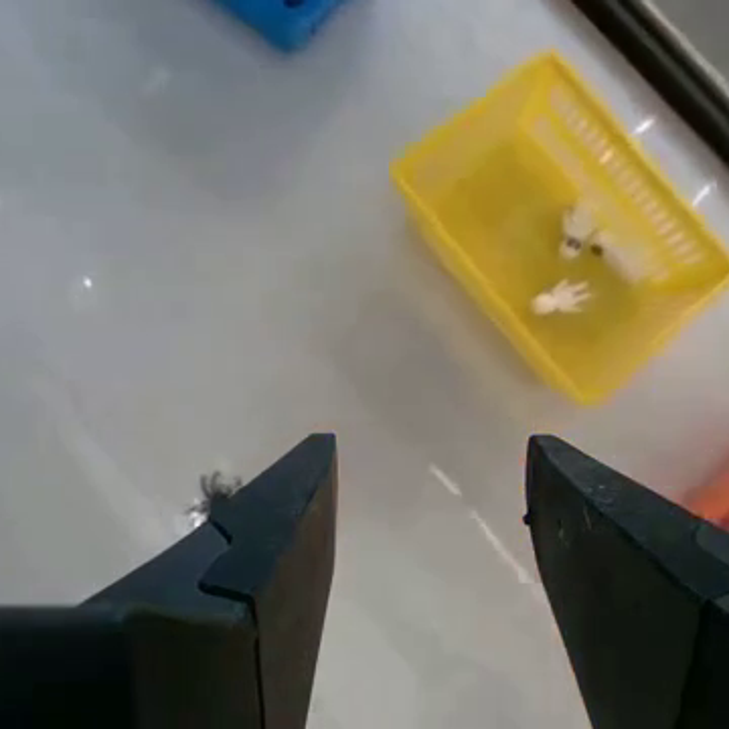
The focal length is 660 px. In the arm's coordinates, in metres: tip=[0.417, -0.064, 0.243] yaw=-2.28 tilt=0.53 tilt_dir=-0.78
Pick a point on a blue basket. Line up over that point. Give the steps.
Blue basket: pixel (296, 29)
Where the gripper would land: (386, 474)
Offset right in the image ≈ -0.050 m
Offset up in the image ≈ 0.233 m
Image right, in the arm's axes = (cos(yaw), sin(yaw)) = (cos(-2.28), sin(-2.28)) = (-0.651, -0.759)
Image up, in the arm's axes = (-sin(yaw), cos(yaw)) = (0.759, -0.651)
Move = offset right * image right + offset up * image up = -0.050 * (-0.651, -0.759) + 0.233 * (0.759, -0.651) = (0.209, -0.114) m
New position = tip + move = (0.417, -0.064) + (0.209, -0.114) = (0.626, -0.178) m
Distance to move = sqrt(0.209^2 + (-0.114)^2) = 0.238 m
Lined up before moving (within 0.02 m)? 0.238 >= 0.02, so no
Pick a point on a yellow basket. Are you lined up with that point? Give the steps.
Yellow basket: pixel (535, 152)
Where the gripper would land: (386, 474)
Offset right in the image ≈ 0.086 m
Offset up in the image ≈ 0.183 m
Image right, in the arm's axes = (cos(yaw), sin(yaw)) = (cos(-2.28), sin(-2.28)) = (-0.651, -0.759)
Image up, in the arm's axes = (-sin(yaw), cos(yaw)) = (0.759, -0.651)
Move = offset right * image right + offset up * image up = 0.086 * (-0.651, -0.759) + 0.183 * (0.759, -0.651) = (0.083, -0.184) m
New position = tip + move = (0.417, -0.064) + (0.083, -0.184) = (0.500, -0.248) m
Distance to move = sqrt(0.083^2 + (-0.184)^2) = 0.202 m
Lined up (within 0.02 m)? 0.202 >= 0.02, so no
